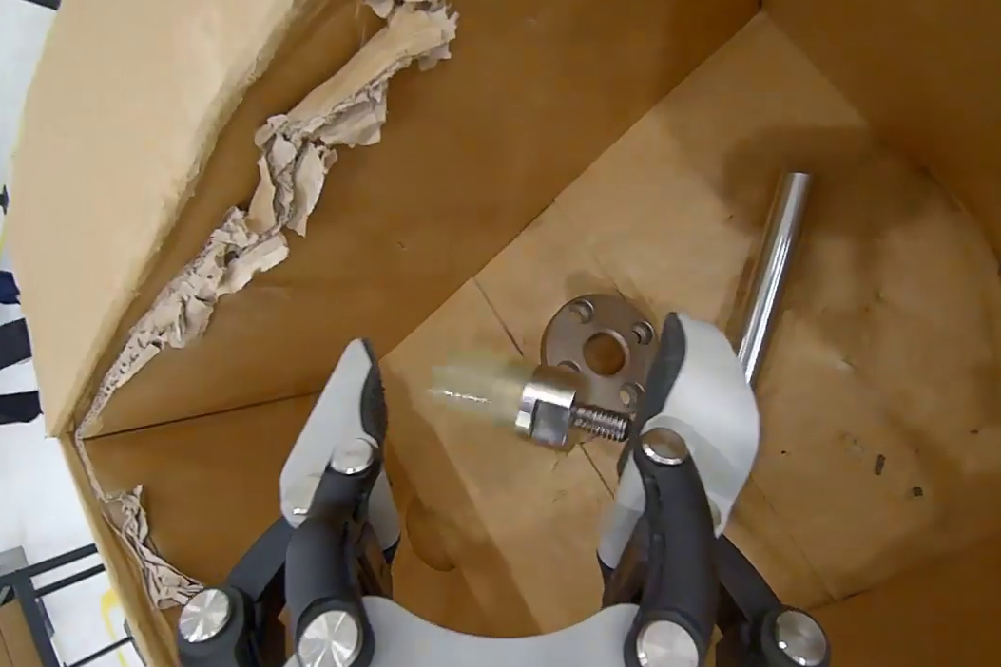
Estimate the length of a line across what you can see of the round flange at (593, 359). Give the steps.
True size ≈ 5.2 cm
Edges: (581, 397), (615, 294)
Size in the image = √((615 − 581)² + (397 − 294)²) = 108 px
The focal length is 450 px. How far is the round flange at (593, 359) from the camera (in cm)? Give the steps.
Depth = focal length × true size / size in the image = 450 × 5.2 / 108 = 21.7 cm
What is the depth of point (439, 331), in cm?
26.7
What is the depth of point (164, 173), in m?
0.113
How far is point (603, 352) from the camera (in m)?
0.220
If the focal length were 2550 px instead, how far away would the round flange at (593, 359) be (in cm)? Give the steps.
Depth = focal length × true size / size in the image = 2550 × 5.2 / 108 = 122.8 cm
